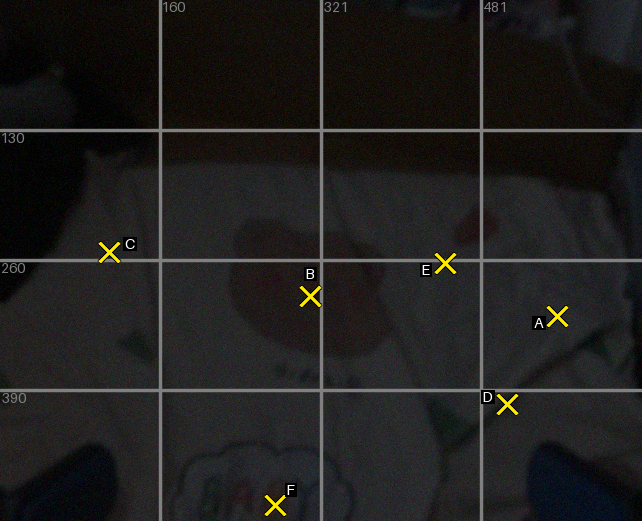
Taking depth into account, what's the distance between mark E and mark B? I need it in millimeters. Best guess: 176 mm.
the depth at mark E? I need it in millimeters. Around 783 mm.
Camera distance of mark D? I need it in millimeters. The camera is 650 mm from mark D.
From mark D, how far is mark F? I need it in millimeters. Best guess: 268 mm.
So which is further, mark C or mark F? I'd go with mark C.
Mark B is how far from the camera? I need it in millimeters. It's 741 mm away.
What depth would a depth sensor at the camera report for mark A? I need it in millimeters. Mark A sits about 721 mm away.
